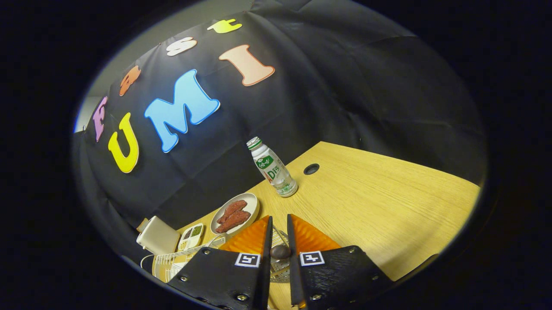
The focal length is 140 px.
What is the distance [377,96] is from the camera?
39.6cm

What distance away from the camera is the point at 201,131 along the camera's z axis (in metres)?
0.50

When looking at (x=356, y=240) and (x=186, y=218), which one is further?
(x=186, y=218)

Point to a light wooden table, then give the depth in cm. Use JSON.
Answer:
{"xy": [379, 206], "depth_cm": 18.6}

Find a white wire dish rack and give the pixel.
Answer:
(172, 262)

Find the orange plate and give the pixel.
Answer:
(312,239)

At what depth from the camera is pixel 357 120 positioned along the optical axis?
0.57 m

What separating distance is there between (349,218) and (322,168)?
0.743 ft

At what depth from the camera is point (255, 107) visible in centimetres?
53.2

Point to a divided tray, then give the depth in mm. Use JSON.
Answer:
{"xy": [191, 237], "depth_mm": 375}

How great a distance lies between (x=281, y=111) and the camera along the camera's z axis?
22.10 inches

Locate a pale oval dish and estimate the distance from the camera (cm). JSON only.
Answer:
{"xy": [251, 203], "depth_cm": 43.0}

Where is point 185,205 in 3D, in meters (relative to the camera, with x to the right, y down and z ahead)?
(-0.452, 0.245, 0.536)

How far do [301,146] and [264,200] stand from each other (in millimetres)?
327

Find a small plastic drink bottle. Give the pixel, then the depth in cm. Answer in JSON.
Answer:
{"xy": [272, 168], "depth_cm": 32.5}

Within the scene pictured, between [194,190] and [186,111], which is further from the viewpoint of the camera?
[194,190]

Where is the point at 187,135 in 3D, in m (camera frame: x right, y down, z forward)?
(-0.384, -0.118, 0.488)

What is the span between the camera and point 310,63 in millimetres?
511

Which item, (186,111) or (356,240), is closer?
(356,240)

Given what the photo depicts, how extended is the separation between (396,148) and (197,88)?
90.0 cm

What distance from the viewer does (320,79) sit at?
54.9 centimetres

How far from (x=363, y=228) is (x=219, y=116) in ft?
1.96

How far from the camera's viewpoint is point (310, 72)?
21.10 inches
